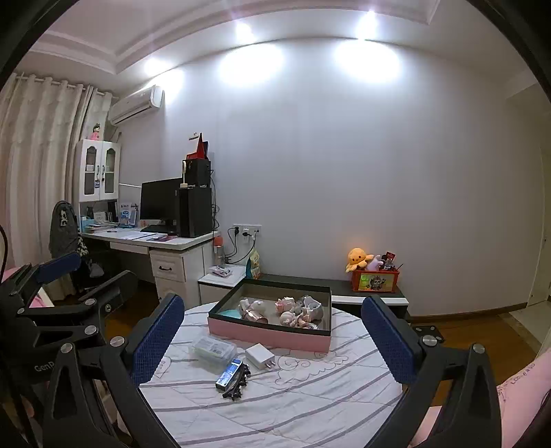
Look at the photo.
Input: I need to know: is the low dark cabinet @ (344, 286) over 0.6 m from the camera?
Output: Yes
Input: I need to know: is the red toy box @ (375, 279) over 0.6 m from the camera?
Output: Yes
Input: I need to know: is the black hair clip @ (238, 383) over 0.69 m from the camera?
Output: No
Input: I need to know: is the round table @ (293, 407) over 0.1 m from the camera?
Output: Yes
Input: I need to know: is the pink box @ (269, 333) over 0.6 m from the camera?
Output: No
